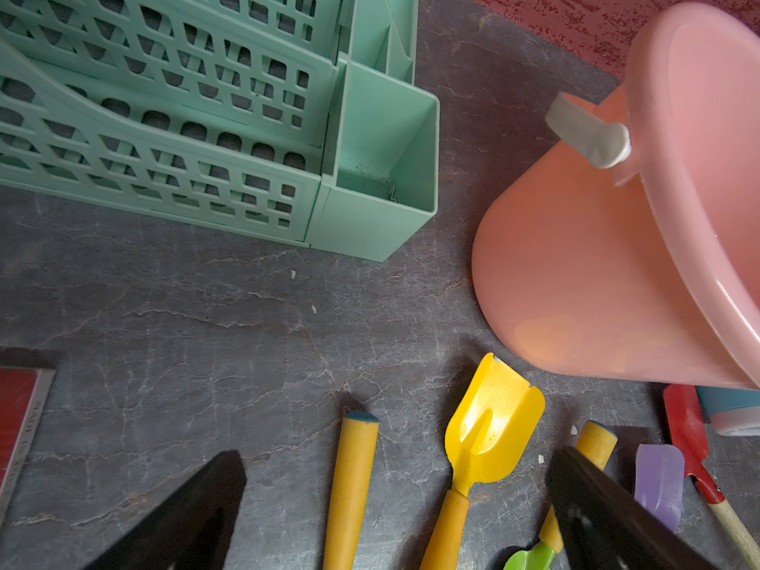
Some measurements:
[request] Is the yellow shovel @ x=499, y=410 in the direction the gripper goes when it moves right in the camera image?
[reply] yes
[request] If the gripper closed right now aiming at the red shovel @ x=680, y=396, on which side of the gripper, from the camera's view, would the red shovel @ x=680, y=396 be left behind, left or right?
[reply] right
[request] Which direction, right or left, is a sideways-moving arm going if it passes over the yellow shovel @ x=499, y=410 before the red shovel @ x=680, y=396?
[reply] right
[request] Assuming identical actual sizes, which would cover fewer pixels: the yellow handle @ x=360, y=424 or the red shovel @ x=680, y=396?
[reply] the red shovel
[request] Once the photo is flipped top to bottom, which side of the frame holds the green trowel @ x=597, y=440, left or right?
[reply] right
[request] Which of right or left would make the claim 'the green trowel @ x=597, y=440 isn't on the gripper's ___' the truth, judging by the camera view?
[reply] left
